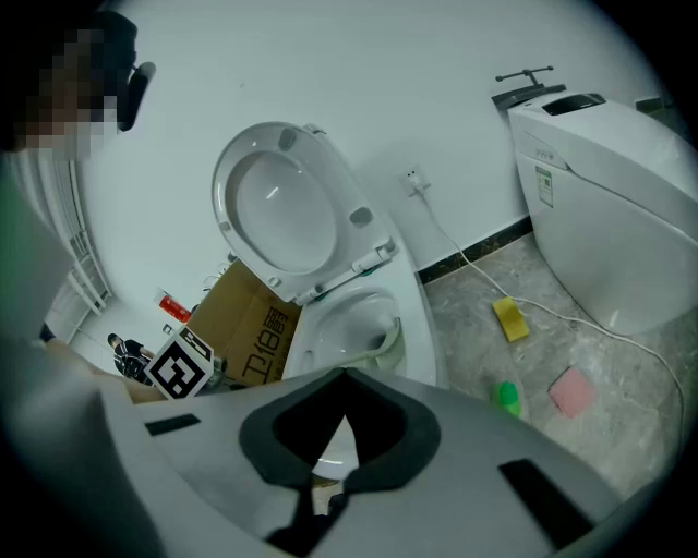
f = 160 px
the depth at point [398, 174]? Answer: approximately 17.5 inches
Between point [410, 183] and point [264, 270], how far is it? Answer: approximately 20.2 inches
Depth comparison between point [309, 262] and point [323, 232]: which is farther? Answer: point [309, 262]
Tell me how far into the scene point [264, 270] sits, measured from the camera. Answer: approximately 16.5 inches
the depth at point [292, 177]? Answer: approximately 10.9 inches
